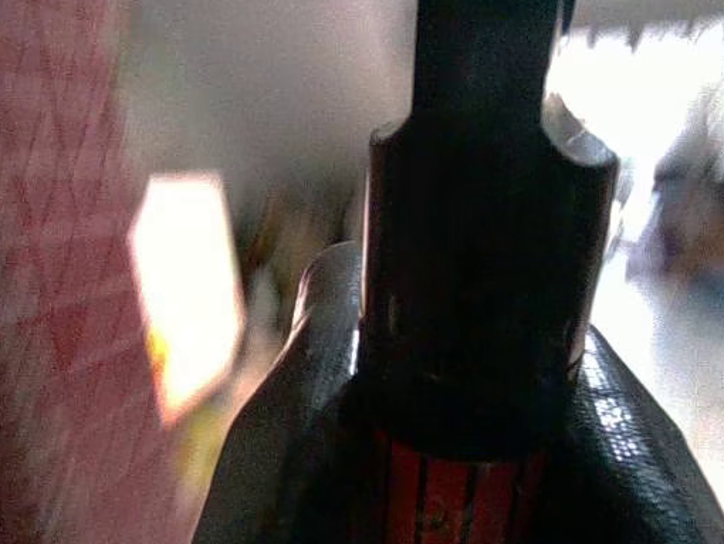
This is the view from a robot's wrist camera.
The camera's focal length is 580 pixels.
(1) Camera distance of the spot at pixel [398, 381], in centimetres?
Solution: Roughly 5.8 centimetres from the viewpoint.
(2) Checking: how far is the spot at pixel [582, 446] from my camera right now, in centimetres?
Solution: I'd estimate 5.6 centimetres.
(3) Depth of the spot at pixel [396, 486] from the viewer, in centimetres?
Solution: It's 6.2 centimetres away.
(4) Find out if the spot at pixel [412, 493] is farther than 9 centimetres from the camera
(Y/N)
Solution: N
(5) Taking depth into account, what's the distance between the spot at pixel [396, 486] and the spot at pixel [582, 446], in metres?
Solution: Best guess: 0.020 metres.
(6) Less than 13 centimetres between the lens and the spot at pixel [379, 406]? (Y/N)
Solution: Y
